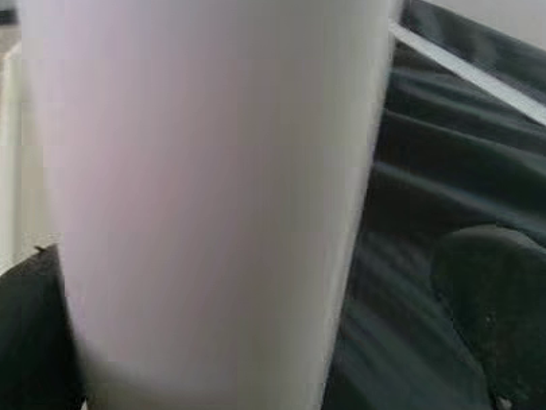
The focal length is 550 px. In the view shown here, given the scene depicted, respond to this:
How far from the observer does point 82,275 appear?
0.062 metres

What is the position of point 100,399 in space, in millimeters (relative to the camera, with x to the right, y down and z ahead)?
(-24, 27, 72)

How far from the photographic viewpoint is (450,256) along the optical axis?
0.095 meters

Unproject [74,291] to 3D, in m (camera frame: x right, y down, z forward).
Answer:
(-0.024, 0.011, 0.065)

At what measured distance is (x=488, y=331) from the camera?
0.270 ft

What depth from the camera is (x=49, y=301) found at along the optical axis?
6.9 centimetres

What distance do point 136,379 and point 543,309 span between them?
0.053 m

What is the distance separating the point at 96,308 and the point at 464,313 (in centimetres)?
5.8

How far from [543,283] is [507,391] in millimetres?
17

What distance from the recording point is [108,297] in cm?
6.1

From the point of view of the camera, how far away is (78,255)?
61 mm

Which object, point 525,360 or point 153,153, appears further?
point 525,360

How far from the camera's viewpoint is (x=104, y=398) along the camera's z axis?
71 millimetres

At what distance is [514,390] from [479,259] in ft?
0.067

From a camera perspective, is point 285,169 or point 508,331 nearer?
point 285,169

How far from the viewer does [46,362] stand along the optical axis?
0.218ft

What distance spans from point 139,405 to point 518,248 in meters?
0.057

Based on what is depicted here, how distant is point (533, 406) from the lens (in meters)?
0.072

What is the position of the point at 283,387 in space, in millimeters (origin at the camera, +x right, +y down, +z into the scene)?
(1, 24, 71)

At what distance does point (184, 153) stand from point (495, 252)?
54 mm

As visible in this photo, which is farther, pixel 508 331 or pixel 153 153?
pixel 508 331
